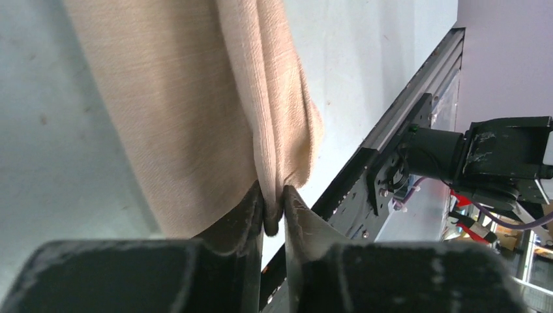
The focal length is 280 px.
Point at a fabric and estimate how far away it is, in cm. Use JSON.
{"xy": [214, 113], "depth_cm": 14.9}
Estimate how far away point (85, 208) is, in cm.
11.2
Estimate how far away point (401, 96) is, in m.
0.352
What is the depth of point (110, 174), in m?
0.117
